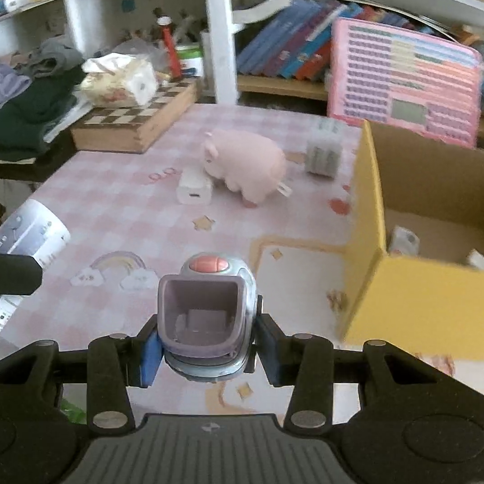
- Please identify which of the pink keyboard toy and the small grey toy car is nearest the camera.
[A] the small grey toy car
[B] the pink keyboard toy
- A
- Okay, the pink plush pig versus the yellow cardboard box at x=455, y=298: which one's closer to the camera?
[A] the pink plush pig
[B] the yellow cardboard box
- B
- Tell me the width of the white charger in the real world.
[A] 0.023 meters
[B] 0.012 meters
[C] 0.087 meters
[D] 0.045 meters
- D
- Would a 0.1 meters slot accommodate the pink plush pig widthwise?
[A] Yes
[B] No
- A
- Which one's nearer, the grey-green roll or the tissue pack?
[A] the tissue pack
[B] the grey-green roll
- B
